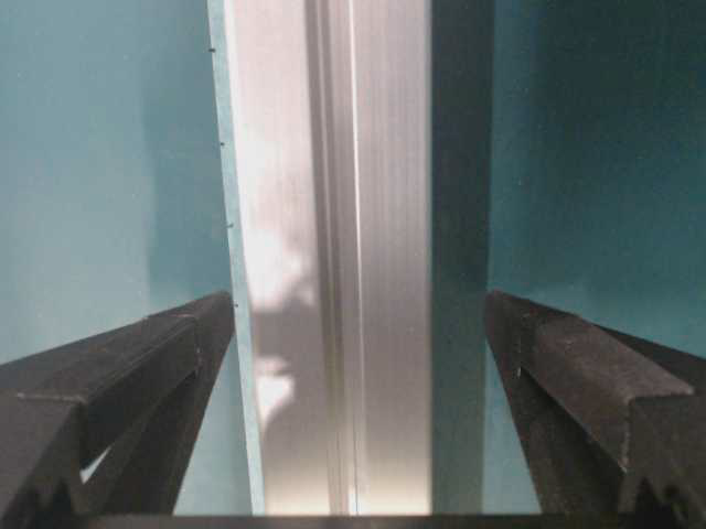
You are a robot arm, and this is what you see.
Prompt: Give me the range from the camera to the point at 75,116. (in cm) Leave out the unit.
Response: 15.7

Prompt: the rail near 332,254 or the point at 196,171 nearer to camera
Response: rail near 332,254

Prompt: Estimate the camera's range to the point at 553,176. (in cm) Leave out the unit.
Response: 16.5

Prompt: What is the direct line distance between the rail near 332,254 and the point at 553,176, in cm? Leave out the unit.
Response: 7.5

Prompt: How far is the point at 317,215 from the point at 110,126, in cm? Leave out the unit.
Response: 7.3

Prompt: The point at 547,368 — depth, in cm? Leave out the unit.
Response: 12.2

Prompt: please estimate depth for the point at 317,215
(in cm) Leave out the unit.
Response: 10.8

Prompt: Compute the depth of the point at 606,349 in camera coordinates. (in cm) Leave out the unit.
Response: 10.8

